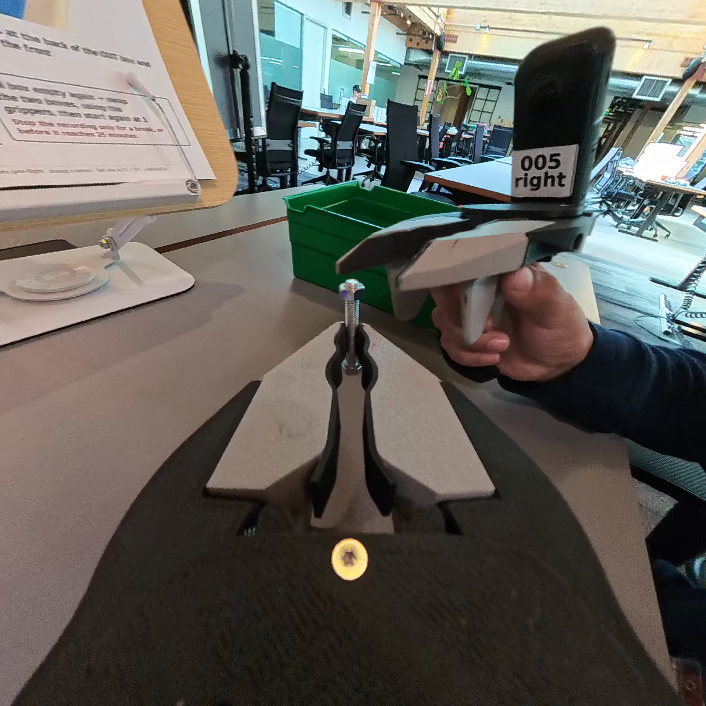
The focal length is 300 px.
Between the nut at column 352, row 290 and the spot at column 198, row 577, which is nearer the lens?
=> spot at column 198, row 577
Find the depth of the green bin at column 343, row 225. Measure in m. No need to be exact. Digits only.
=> 0.33
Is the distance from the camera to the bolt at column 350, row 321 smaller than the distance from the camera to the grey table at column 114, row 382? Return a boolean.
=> true
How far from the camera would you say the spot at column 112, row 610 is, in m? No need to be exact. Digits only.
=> 0.05
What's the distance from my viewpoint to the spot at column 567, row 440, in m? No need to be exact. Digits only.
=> 0.26
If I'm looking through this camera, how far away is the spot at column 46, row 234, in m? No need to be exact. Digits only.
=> 0.41
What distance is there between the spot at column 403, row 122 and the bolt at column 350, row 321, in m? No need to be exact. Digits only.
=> 2.57
